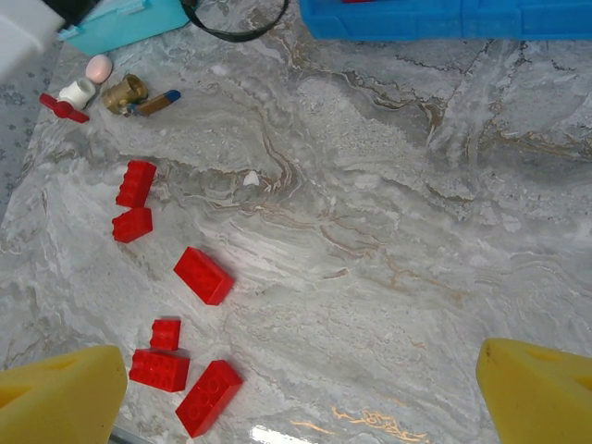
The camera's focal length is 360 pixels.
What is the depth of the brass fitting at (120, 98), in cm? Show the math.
Physical size: about 6.4 cm
Opposite edges: (108, 108), (142, 81)
Apparent size = sqrt((142 - 108)^2 + (108 - 81)^2) = 43 px
Depth = focal length * physical size / apparent size = 360 * 6.4 / 43 = 53.6 cm
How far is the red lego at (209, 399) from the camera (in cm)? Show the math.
Physical size: about 3.4 cm
Opposite edges: (193, 387), (222, 409)
Apparent size = sqrt((222 - 193)^2 + (409 - 387)^2) = 36 px
Depth = focal length * physical size / apparent size = 360 * 3.4 / 36 = 34.0 cm
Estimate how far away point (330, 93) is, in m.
0.387
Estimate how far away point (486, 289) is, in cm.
27.4
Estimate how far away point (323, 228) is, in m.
0.349
